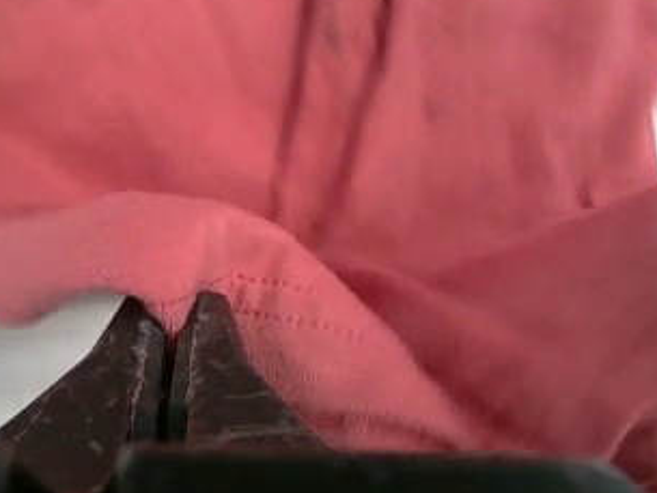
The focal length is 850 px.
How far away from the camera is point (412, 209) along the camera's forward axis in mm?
240

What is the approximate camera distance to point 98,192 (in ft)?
0.670

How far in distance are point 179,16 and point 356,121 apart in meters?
0.056

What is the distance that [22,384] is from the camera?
0.215 metres

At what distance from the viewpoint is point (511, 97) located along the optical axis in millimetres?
251

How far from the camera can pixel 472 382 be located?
18.2 centimetres

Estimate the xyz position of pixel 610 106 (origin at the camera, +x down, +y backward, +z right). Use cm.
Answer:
(-4.2, -26.4, 8.4)

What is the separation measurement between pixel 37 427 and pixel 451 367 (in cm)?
11.5

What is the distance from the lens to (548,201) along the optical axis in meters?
0.260

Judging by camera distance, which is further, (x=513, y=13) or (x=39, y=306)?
(x=513, y=13)

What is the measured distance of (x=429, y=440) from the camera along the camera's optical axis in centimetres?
16.5

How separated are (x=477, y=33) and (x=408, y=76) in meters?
0.024

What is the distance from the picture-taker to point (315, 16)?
225 mm

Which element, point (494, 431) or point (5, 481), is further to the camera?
point (494, 431)

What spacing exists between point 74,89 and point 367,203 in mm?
84

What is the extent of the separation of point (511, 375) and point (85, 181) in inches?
4.29

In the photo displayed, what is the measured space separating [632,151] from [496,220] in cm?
5.1

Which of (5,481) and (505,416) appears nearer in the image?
(5,481)

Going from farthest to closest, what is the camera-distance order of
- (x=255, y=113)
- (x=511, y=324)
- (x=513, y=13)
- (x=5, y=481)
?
(x=513, y=13), (x=255, y=113), (x=511, y=324), (x=5, y=481)

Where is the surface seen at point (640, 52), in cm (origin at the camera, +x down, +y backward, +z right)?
(-5.8, -26.5, 9.3)

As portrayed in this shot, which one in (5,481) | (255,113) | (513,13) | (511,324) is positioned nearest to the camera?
(5,481)

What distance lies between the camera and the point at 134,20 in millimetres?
206

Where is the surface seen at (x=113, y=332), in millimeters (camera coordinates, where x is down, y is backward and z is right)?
(12, -119, -31)
